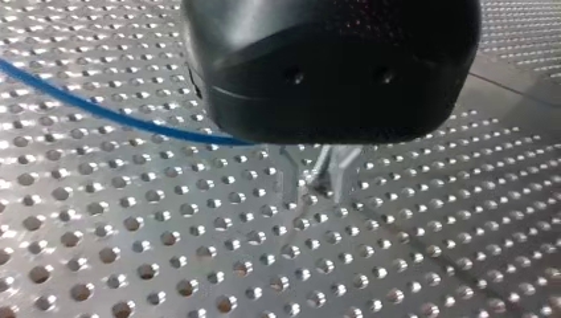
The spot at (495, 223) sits 0.27 meters from the camera.
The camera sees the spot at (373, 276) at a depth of 0.22 meters.
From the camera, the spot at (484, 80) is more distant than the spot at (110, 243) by 0.21 meters.
